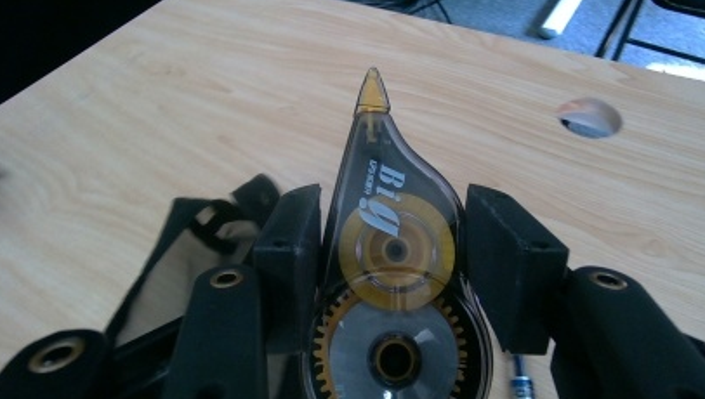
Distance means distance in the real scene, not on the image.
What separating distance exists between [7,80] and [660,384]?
872mm

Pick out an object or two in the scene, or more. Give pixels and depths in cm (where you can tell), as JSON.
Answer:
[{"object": "clear correction-tape roller", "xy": [391, 268]}, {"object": "pen", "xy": [521, 382], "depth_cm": 20.0}]

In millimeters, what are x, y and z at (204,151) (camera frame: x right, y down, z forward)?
(-134, -43, 342)

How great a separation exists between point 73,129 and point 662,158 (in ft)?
1.744

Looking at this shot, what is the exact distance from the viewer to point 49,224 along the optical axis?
314mm

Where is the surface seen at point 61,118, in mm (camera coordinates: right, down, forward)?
(-307, -85, 398)

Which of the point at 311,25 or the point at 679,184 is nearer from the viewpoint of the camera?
the point at 679,184

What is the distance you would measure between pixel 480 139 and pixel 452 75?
8.7 centimetres

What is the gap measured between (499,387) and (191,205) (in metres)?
0.206

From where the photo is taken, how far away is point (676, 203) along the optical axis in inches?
10.22

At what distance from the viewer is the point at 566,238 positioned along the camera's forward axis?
25.3 cm

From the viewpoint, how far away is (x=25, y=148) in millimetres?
376

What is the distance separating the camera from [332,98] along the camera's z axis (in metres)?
0.365

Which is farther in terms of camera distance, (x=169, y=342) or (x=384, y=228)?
(x=384, y=228)

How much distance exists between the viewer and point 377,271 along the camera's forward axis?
89mm

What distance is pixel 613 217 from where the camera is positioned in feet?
0.848

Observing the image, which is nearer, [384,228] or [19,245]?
[384,228]

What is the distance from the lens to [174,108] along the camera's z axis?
38.5 centimetres
